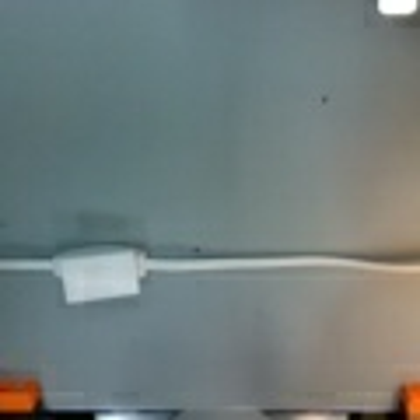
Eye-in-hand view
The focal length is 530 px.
The inline switch at pixel (96, 274) — depth? Use centimeters.
Answer: 32.5 cm
What is the real-world size of the inline switch at pixel (96, 274) at its longest? Use centimeters.
Answer: 5.0 cm
Jaw opening for the inline switch at pixel (96, 274)? Use centimeters.
Answer: 3.3 cm
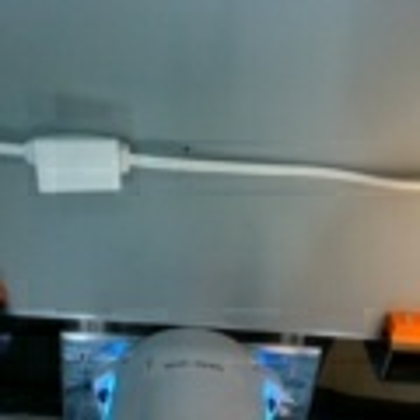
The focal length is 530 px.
The box at pixel (78, 162) — depth? Use centimeters.
Answer: 29.3 cm
What is the real-world size of the box at pixel (78, 162) at its longest? Use centimeters.
Answer: 5.2 cm
Jaw opening for the box at pixel (78, 162)? Use centimeters.
Answer: 3.0 cm
